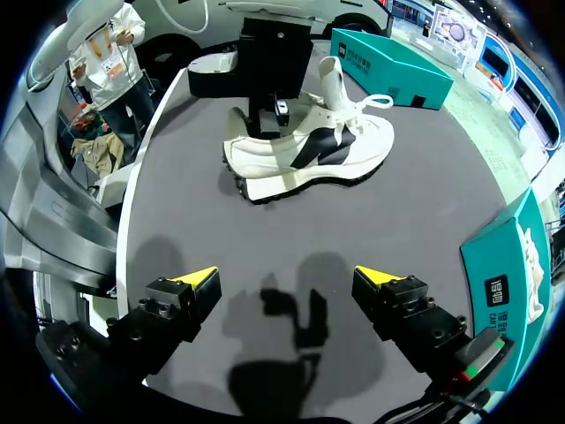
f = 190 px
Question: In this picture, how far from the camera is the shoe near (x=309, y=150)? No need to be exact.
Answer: Approximately 23 cm.

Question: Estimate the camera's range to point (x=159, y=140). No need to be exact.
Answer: Around 38 cm.

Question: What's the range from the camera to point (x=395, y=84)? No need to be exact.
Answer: Maybe 35 cm.

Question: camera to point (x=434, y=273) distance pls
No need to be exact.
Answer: Somewhere near 22 cm.

